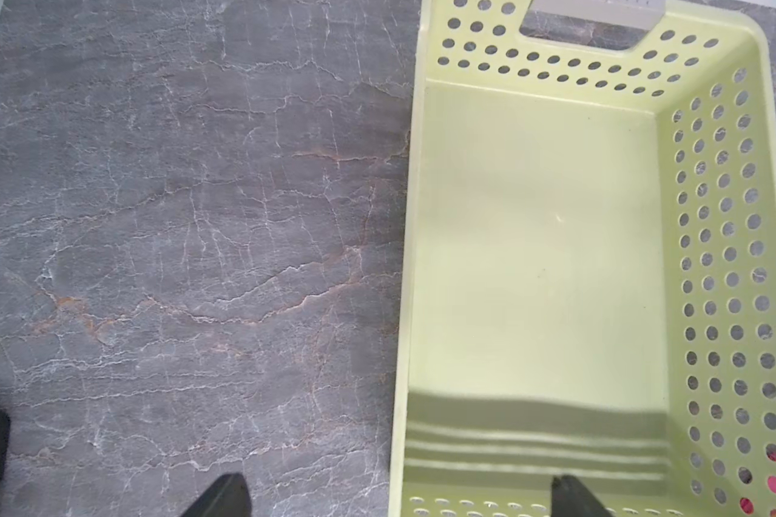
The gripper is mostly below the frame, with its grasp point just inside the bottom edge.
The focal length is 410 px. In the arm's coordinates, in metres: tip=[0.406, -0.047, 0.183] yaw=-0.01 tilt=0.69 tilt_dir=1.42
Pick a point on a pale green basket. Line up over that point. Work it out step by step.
Pale green basket: at (721, 233)
Going straight down, the gripper lands at: (361, 415)
Error right in the image ≈ 0.224 m
Error up in the image ≈ 0.105 m
Image right, in the arm's axes = (cos(yaw), sin(yaw)) = (cos(-0.01), sin(-0.01)) = (1.000, -0.010)
Image up, in the arm's axes = (-sin(yaw), cos(yaw)) = (0.010, 1.000)
Move = error right × image right + error up × image up = 0.224 × (1.000, -0.010) + 0.105 × (0.010, 1.000) = (0.225, 0.103) m
Target = tip + move = (0.406, -0.047) + (0.225, 0.103) = (0.631, 0.056) m
Length of the move = √(0.225² + 0.103²) = 0.247 m
Lined up already (within 0.02 m)? 0.247 ≥ 0.02, so no
